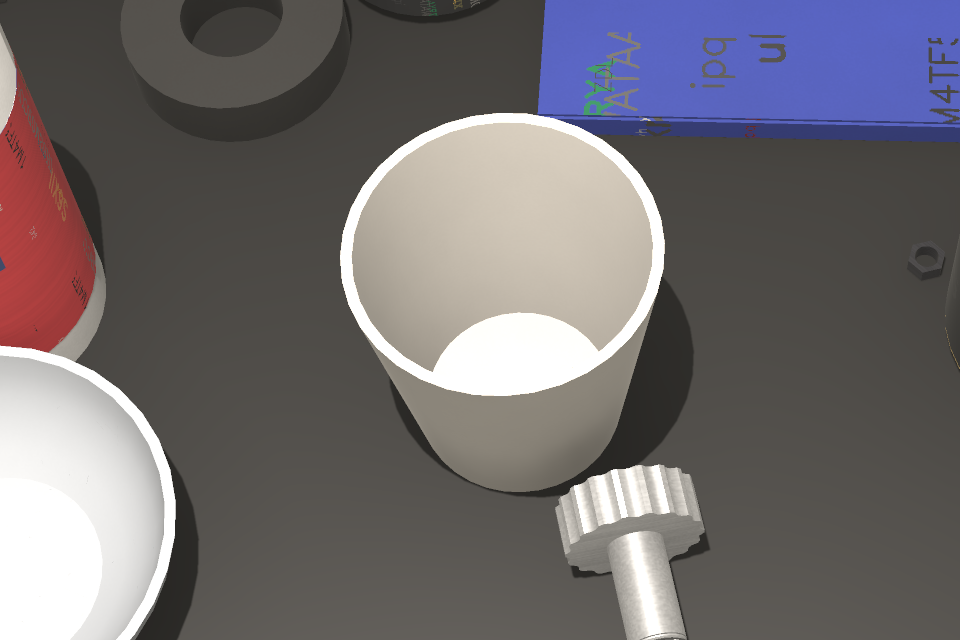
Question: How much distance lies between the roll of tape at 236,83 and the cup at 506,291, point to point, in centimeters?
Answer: Roughly 10.9 centimetres.

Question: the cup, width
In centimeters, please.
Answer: Around 8.1 centimetres, I'd say.

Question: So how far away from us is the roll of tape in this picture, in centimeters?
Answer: I'd say 73.3 centimetres.

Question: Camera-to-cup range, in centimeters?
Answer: Looks like 69.8 centimetres.

